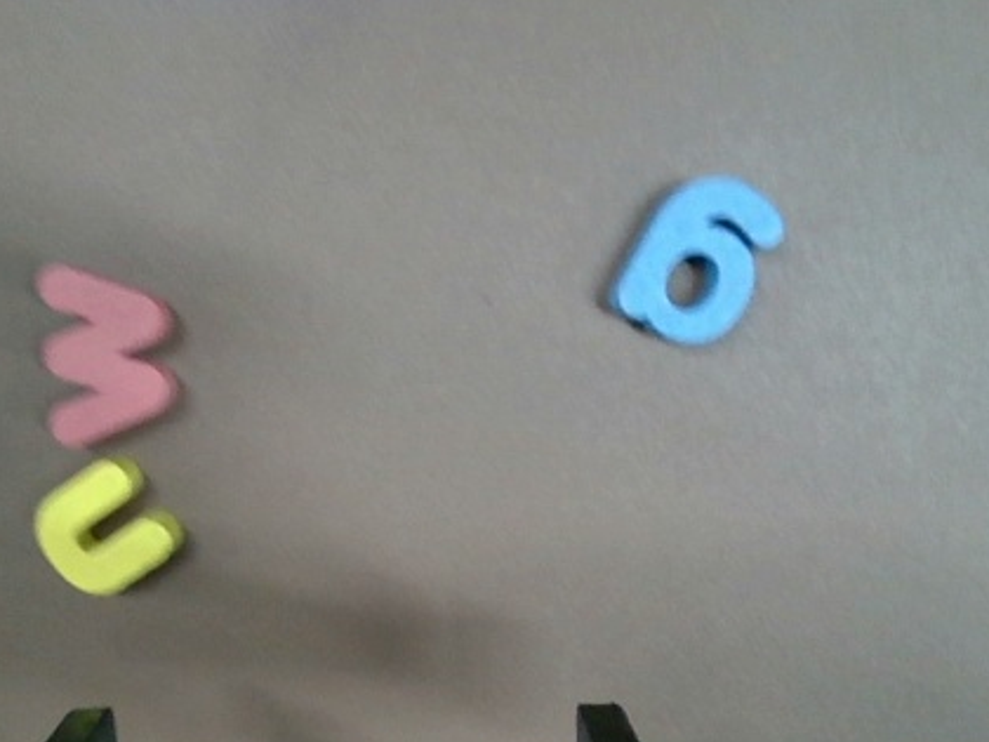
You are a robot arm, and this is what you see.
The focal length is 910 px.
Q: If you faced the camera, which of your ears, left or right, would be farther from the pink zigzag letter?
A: left
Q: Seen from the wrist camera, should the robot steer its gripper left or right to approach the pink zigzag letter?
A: left
